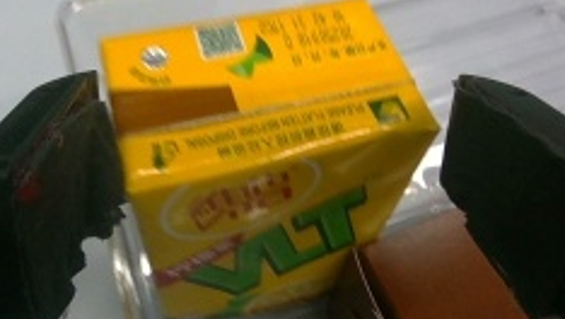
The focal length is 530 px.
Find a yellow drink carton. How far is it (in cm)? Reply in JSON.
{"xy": [278, 126], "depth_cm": 10.3}
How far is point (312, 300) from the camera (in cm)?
18.4
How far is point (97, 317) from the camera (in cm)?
19.0
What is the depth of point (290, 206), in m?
0.117
